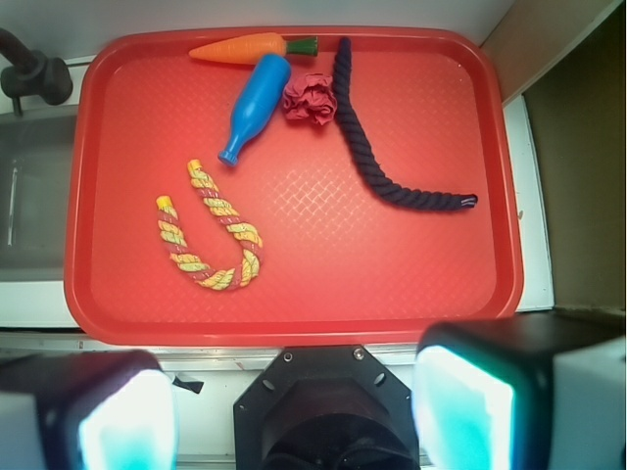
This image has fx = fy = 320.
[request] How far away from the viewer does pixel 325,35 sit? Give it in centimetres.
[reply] 30.8 centimetres.
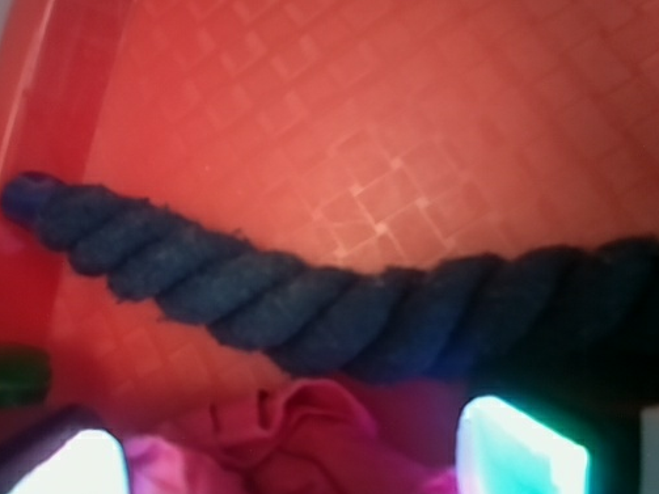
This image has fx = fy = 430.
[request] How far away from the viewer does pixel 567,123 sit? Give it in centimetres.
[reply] 7.3 centimetres.
